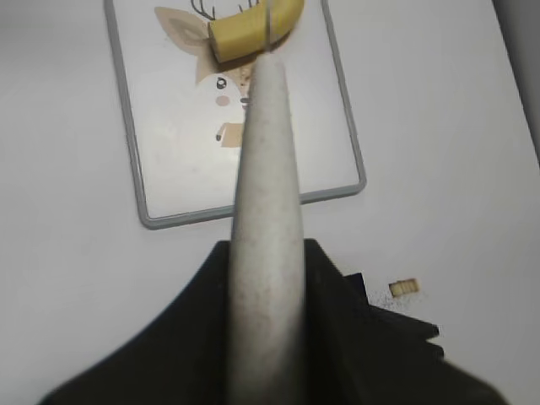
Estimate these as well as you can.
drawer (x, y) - Drawer not found
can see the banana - Yes
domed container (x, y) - Domed container not visible
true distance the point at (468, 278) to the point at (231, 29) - 35 centimetres
